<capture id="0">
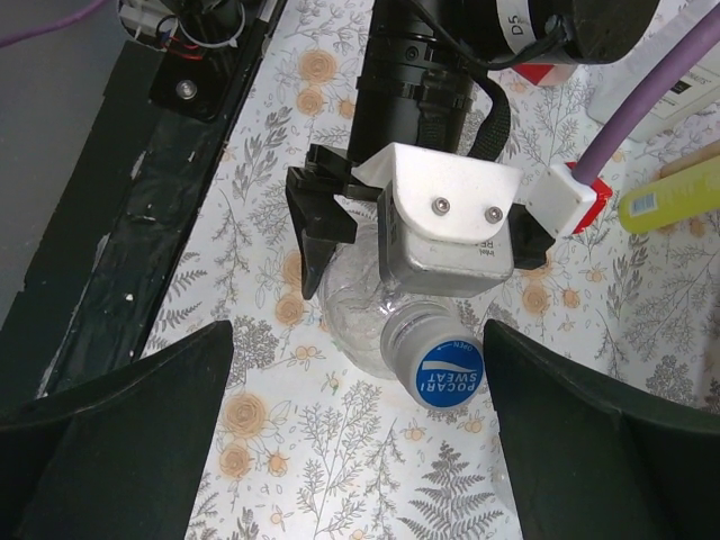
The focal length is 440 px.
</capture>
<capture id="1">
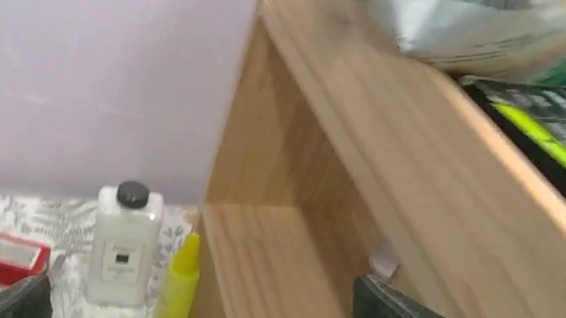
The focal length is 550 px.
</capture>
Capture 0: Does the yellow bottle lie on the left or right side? right
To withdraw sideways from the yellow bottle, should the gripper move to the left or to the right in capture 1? right
